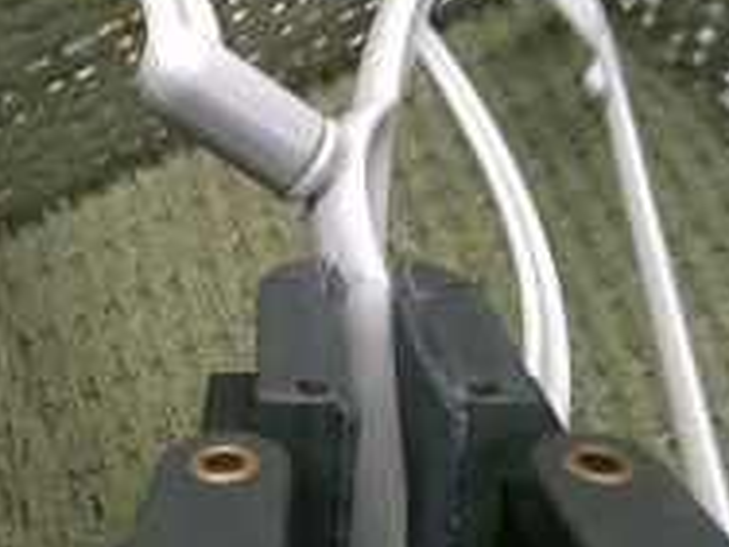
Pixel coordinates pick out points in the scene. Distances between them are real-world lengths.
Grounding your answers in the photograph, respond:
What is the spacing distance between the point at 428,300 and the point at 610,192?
0.694ft

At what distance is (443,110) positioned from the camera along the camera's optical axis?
31.7cm

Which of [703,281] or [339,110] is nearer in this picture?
[703,281]

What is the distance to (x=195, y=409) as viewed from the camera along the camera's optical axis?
26.5 cm

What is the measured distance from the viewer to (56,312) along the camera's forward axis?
0.286 meters

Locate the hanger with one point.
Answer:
(366,188)

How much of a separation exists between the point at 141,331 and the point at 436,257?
10.3 cm

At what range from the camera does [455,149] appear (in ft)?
1.013

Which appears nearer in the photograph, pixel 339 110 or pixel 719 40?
pixel 719 40

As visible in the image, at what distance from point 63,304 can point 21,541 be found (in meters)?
0.121

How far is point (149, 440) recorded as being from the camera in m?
0.261

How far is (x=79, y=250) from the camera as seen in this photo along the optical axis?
29.8cm

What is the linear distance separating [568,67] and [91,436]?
0.709 feet

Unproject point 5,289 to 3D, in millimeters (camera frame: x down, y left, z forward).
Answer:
(5, 124, 280)

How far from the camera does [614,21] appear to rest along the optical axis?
33.3 centimetres

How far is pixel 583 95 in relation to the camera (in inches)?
12.45

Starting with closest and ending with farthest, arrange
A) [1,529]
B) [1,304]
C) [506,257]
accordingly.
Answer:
[1,529] → [1,304] → [506,257]

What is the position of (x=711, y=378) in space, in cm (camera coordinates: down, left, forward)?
(3.1, -10.1, 25.9)

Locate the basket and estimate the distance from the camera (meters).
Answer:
[36,265], 0.296 meters
